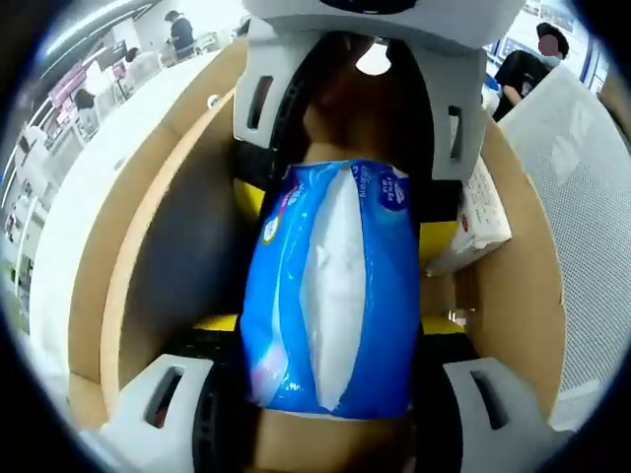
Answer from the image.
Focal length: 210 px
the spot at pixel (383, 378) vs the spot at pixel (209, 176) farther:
The spot at pixel (209, 176).
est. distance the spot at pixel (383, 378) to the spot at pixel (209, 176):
11.9cm.
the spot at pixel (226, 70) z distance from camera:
13.3cm.
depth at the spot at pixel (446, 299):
11.9cm.
